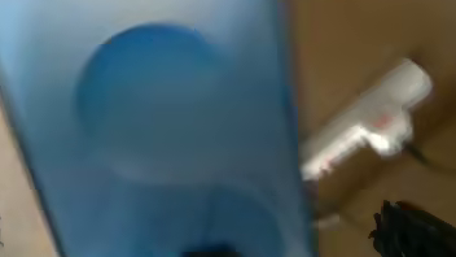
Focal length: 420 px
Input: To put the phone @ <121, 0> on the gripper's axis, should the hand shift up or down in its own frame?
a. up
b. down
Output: a. up
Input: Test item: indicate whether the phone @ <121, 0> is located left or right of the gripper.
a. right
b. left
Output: b. left
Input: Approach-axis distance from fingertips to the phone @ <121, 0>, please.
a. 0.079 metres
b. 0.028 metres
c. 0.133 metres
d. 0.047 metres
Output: b. 0.028 metres
